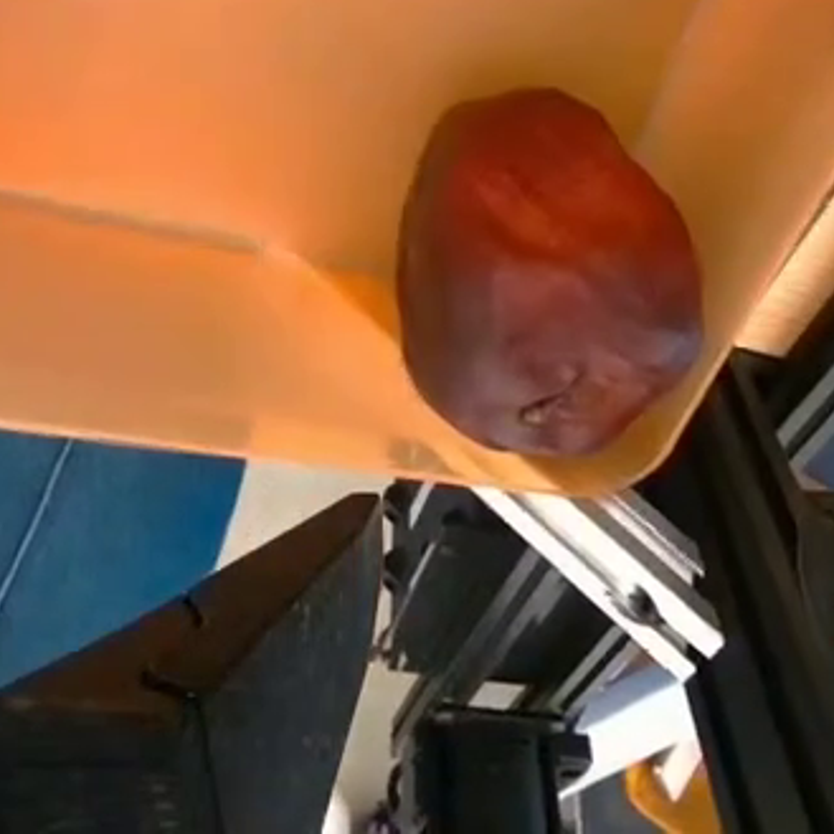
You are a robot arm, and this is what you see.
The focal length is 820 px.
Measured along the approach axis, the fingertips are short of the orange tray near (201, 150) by 11 cm.
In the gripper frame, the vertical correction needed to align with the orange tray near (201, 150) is 4 cm up.
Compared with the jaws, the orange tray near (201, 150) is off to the left.
